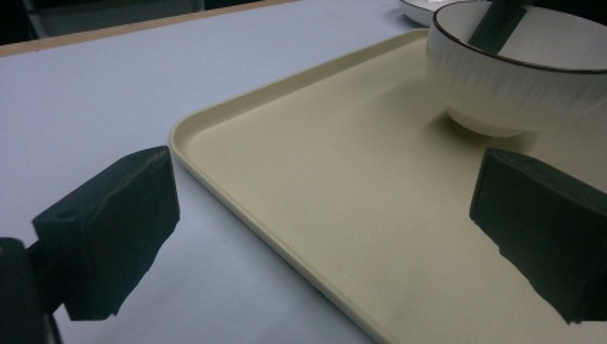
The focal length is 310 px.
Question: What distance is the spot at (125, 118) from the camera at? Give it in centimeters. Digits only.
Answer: 23.3

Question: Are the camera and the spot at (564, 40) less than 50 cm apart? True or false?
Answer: True

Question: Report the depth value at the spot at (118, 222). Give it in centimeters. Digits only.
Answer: 6.4

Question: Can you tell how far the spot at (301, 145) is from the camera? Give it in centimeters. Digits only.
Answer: 21.6

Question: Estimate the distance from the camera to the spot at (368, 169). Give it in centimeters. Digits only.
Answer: 20.1

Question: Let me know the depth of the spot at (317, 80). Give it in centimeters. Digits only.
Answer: 28.9

